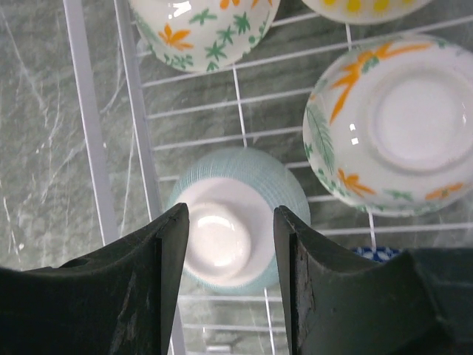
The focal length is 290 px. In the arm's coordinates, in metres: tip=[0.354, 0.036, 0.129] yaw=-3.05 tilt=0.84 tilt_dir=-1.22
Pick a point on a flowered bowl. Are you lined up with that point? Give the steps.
Flowered bowl: pixel (194, 35)
Where the gripper would land if it went straight down: (250, 199)
Offset right in the picture ≈ -0.041 m
Offset up in the picture ≈ 0.105 m
Picture right, in the arm's axes = (cos(yaw), sin(yaw)) = (cos(-3.05), sin(-3.05)) = (-0.996, -0.091)
Picture up, in the arm's axes = (-sin(yaw), cos(yaw)) = (0.091, -0.996)
Move = offset right × picture right + offset up × picture up = -0.041 × (-0.996, -0.091) + 0.105 × (0.091, -0.996) = (0.050, -0.101) m
Goal = tip + move = (0.354, 0.036) + (0.050, -0.101) = (0.404, -0.065) m
Distance to move = √(0.050² + (-0.101)²) = 0.113 m
Lined up (within 0.02 m)? 0.113 ≥ 0.02, so no
